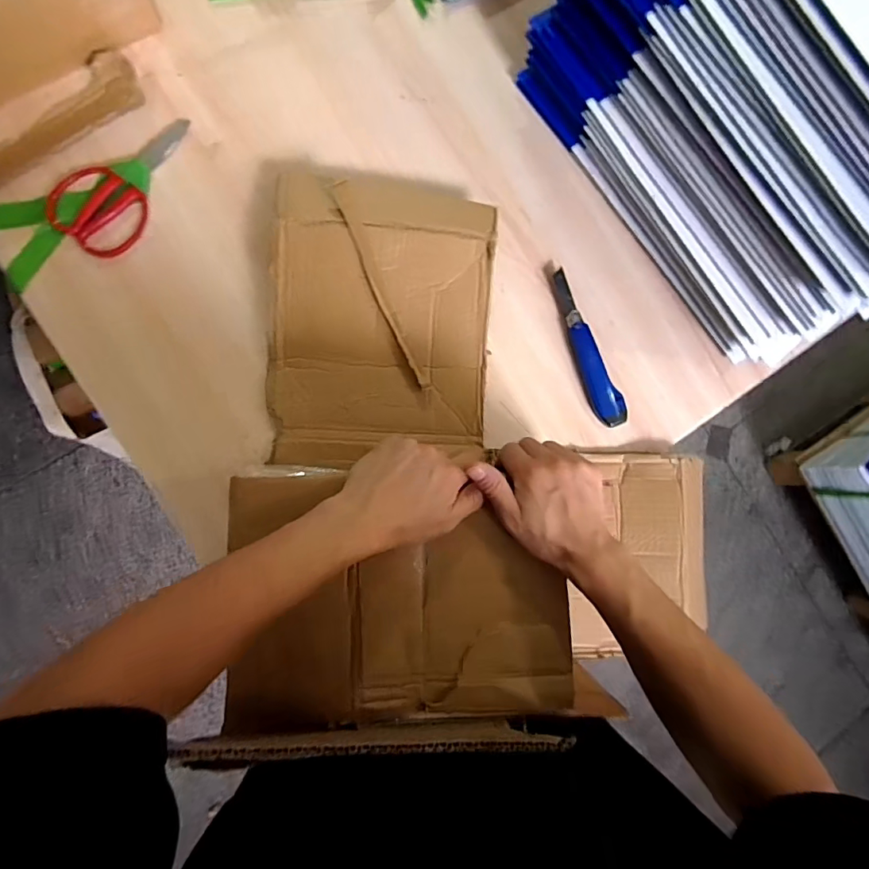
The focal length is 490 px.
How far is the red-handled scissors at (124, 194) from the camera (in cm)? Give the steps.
Edges: (45, 201), (189, 129)
Real size across the line of sight ≈ 18.3 cm
Apparent size = √((189 - 45)² + (201 - 129)²) = 161 px
Distance from the camera = focal length · real size / apparent size = 490 · 18.3 / 161 = 55.7 cm
